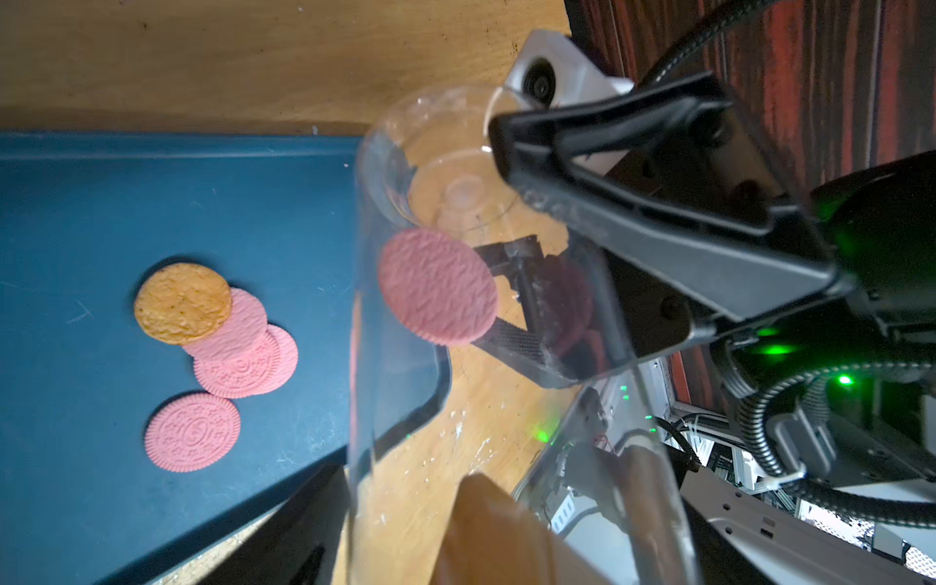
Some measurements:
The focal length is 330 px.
The tan round is located 198 mm from the end effector's fingertips.
Centering the tool tip on the pink disc located at x=193, y=431 calls for a sideways translation of 171 mm left.
Aligning the fingers with the blue tray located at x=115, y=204, as seen in the wrist camera, takes a vertical move of 51 mm up.
The pink disc located at x=193, y=431 appears at a camera distance of 195 mm.
Only counting the approach direction, the blue tray is forward of the fingertip plane by 111 mm.
